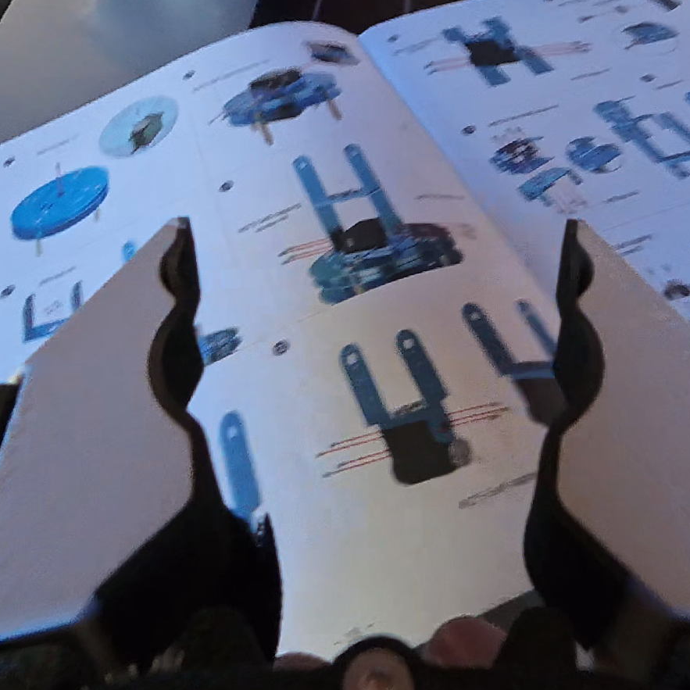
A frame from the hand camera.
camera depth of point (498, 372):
0.188 m
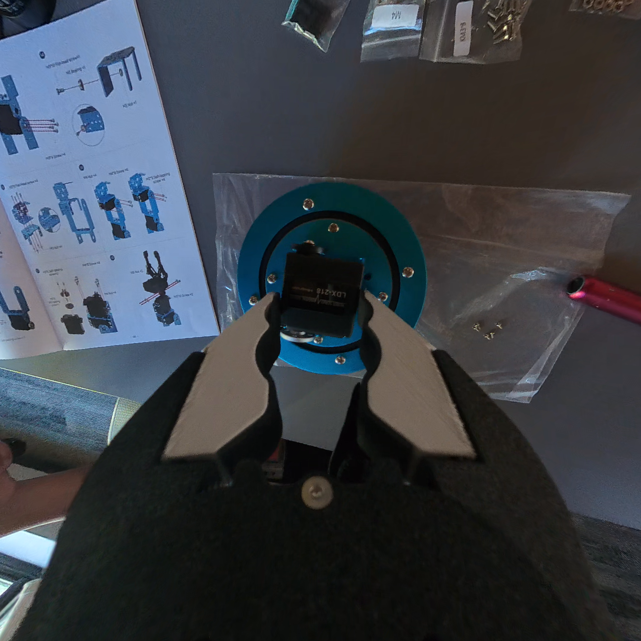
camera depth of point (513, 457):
0.061 m
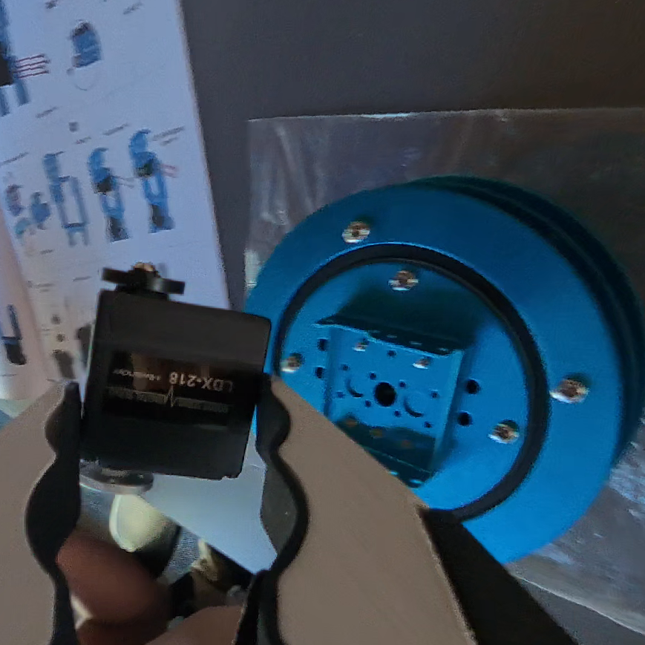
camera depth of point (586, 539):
0.251 m
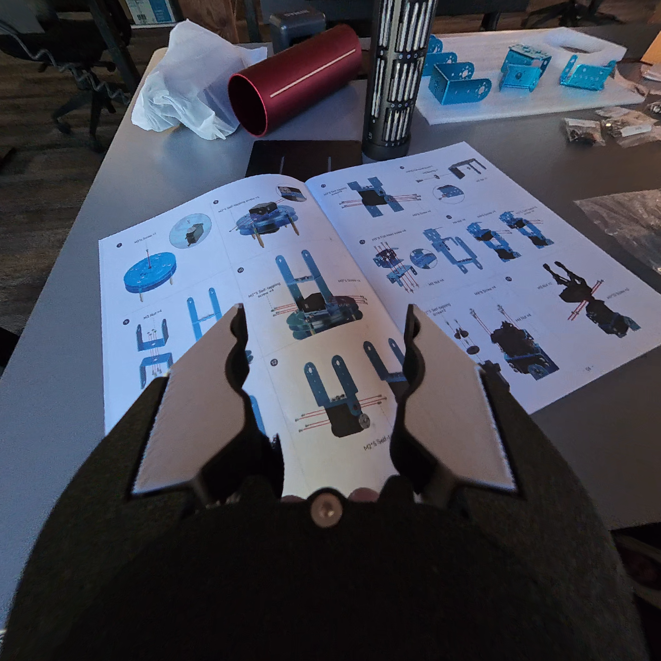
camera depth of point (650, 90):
0.401 m
